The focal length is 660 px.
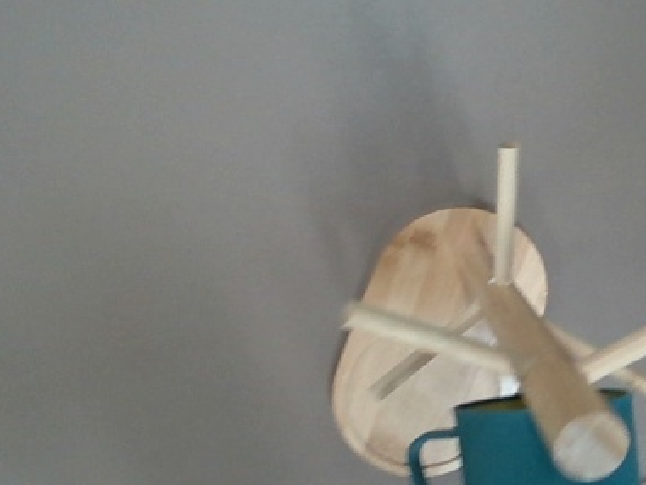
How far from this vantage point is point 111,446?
1.747 feet

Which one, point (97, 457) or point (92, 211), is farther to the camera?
point (97, 457)

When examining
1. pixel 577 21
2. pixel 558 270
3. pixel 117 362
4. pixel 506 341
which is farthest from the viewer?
pixel 117 362

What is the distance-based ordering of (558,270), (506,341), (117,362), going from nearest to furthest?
(506,341) → (558,270) → (117,362)

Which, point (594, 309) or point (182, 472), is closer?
point (594, 309)

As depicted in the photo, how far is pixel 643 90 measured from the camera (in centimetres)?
44.6

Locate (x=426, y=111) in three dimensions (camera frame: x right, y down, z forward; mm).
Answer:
(72, -90, 461)

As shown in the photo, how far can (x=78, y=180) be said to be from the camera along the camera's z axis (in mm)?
492

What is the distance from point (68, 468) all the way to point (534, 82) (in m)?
0.467

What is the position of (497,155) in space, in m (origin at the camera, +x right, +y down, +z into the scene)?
(0.124, -0.061, 0.463)

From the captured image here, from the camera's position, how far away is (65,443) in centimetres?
53.5

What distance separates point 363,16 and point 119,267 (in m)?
0.249

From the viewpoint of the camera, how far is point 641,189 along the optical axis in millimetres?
458

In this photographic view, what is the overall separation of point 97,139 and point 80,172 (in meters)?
0.027

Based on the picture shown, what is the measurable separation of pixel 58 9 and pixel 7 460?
34.6 centimetres

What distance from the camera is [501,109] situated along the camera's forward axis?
45.7cm

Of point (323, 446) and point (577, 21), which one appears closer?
point (577, 21)

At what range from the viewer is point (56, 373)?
1.718ft

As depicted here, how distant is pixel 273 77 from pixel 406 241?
0.473ft

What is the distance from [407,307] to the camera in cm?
47.6

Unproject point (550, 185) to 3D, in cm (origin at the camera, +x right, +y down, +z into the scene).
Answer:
(16.3, -4.1, 46.3)

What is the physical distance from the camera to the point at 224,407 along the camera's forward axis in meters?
0.518

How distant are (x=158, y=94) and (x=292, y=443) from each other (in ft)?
0.913
